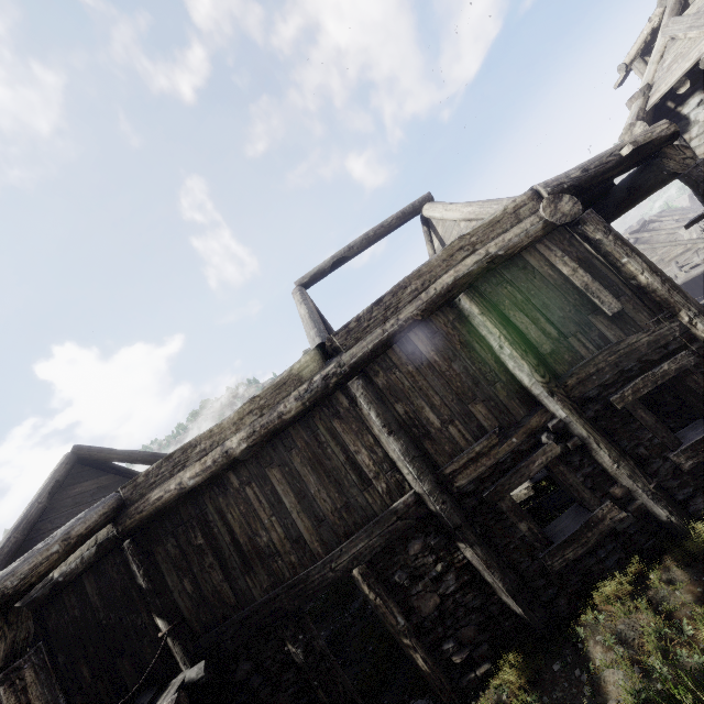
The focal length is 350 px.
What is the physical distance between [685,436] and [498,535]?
3278 millimetres

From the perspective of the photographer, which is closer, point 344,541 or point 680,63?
point 344,541

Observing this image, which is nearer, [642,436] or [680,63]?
[642,436]

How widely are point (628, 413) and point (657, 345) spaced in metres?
1.14

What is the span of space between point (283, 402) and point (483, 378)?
3417 millimetres

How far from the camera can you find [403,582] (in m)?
5.44

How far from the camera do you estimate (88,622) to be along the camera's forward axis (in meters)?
6.02

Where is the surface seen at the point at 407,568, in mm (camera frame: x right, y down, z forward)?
(870, 3387, 5516)

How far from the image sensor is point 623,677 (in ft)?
13.3

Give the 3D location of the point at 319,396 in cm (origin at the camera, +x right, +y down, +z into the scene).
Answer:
(-56, 77, 606)

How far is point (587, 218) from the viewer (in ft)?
19.0

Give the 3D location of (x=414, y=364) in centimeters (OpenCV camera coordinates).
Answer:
(106, 22, 598)

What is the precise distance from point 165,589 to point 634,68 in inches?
792

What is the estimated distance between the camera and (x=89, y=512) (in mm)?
5723

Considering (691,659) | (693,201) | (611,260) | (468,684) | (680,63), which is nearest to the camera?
(691,659)

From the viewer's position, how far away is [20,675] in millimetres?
3857

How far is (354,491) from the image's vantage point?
5.81 meters

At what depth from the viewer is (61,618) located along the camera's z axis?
6.12 m

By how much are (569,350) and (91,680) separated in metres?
9.62

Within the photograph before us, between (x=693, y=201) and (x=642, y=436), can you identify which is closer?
(x=642, y=436)

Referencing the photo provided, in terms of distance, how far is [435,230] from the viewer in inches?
433

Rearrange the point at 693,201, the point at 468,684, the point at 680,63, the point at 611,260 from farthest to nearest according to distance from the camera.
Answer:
the point at 693,201 → the point at 680,63 → the point at 611,260 → the point at 468,684

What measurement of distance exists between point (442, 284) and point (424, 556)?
4397 millimetres
